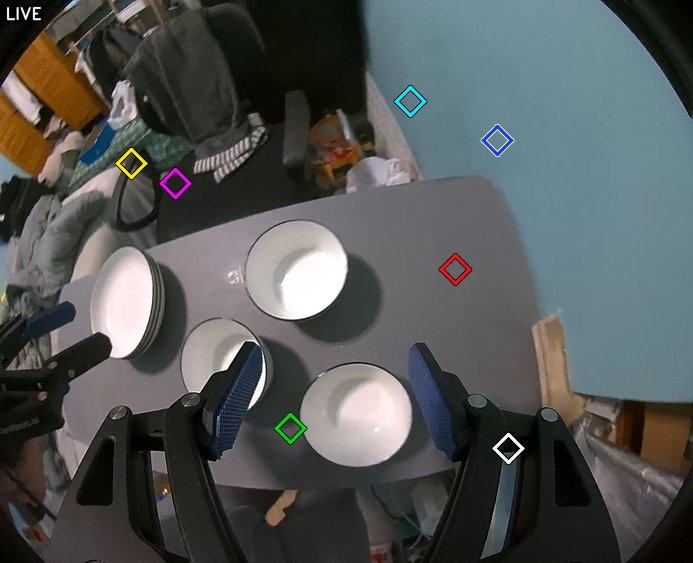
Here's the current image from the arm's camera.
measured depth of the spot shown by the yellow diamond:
0.552 meters
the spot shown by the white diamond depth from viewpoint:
0.062 meters
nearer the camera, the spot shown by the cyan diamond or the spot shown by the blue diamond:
the spot shown by the blue diamond
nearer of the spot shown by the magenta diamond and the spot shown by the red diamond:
the spot shown by the red diamond
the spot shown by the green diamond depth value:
0.280 meters
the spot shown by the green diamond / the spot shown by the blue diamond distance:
0.463 meters
